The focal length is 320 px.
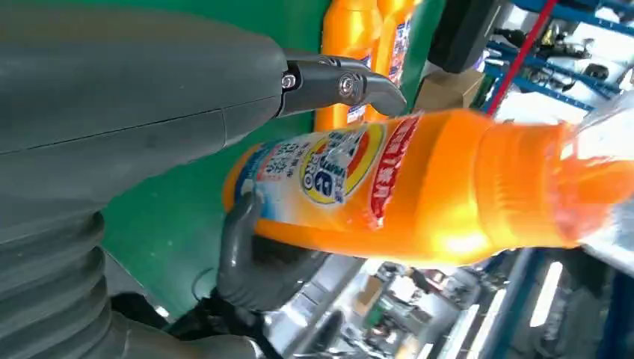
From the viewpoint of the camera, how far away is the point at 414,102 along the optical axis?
0.906 meters

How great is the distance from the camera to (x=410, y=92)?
2.745 feet
